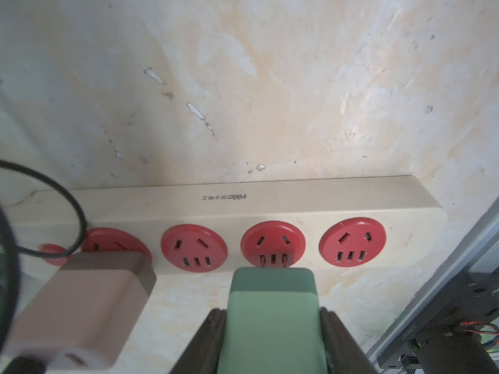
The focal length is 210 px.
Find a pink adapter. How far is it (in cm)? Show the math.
Position in the image: (89, 301)
Edge pixels: (42, 287), (130, 333)
Span in the image = √((130 - 42)² + (333 - 287)²) = 99 px
Actual span ≈ 4.3 cm
Depth = focal length · actual span / span in the image = 210 · 4.3 / 99 = 9.1 cm
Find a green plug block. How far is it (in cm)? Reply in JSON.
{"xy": [272, 291], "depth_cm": 8.5}
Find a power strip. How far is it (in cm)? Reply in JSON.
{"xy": [283, 200], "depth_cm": 11.2}
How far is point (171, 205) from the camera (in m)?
0.11
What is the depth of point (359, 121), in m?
0.11
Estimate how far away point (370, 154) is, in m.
0.12
